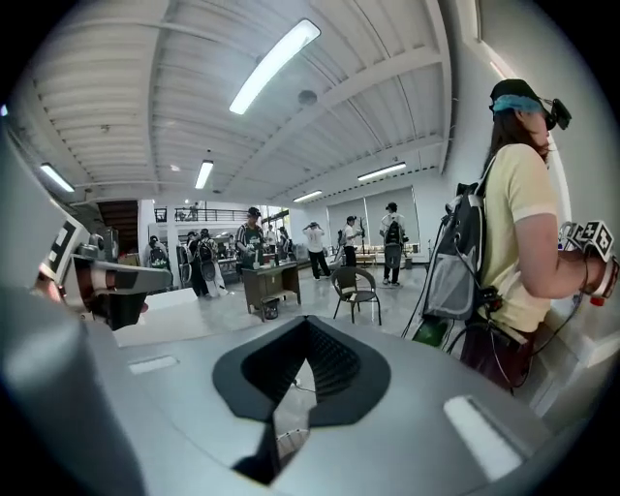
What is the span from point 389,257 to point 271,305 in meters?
2.319

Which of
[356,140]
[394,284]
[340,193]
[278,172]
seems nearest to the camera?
[356,140]

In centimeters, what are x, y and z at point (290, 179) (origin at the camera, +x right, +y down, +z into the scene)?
(-56.6, -190.3, 394.0)

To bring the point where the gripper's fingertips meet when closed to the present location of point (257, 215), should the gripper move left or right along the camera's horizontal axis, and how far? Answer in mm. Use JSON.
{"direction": "left", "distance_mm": 799}

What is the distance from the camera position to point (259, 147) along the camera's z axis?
2324 mm

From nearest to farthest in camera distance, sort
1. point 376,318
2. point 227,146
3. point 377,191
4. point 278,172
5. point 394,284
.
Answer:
point 376,318 < point 227,146 < point 394,284 < point 278,172 < point 377,191

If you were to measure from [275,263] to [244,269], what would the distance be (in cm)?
47.4

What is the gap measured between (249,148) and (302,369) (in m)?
3.295

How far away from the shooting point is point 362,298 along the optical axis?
146.1 cm

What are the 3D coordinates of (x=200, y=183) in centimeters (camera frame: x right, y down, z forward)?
(-242.7, -138.6, 263.5)

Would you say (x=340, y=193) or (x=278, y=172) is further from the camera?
(x=340, y=193)

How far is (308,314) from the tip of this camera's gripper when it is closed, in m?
2.151

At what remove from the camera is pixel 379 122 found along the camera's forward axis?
6.018 feet

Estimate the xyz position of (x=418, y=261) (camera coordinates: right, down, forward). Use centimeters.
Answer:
(338.7, 46.6, 396.0)

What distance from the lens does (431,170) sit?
3.210 m

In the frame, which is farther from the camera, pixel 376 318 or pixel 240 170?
pixel 240 170

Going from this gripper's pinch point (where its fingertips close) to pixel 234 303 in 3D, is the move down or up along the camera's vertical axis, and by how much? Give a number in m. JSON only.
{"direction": "down", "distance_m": 1.093}

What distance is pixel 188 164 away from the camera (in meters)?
2.198

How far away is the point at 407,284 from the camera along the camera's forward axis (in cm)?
256.9

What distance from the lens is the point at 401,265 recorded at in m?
3.883

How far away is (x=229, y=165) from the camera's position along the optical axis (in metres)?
2.669

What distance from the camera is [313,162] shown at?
3.125 m

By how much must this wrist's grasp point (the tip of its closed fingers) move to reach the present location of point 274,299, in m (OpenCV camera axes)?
(-0.550, 0.794, 2.088)

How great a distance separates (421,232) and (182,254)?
6.547 metres

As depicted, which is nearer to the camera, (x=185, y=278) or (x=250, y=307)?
(x=250, y=307)

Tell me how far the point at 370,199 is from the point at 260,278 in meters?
4.211

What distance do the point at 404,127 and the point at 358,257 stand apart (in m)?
3.680
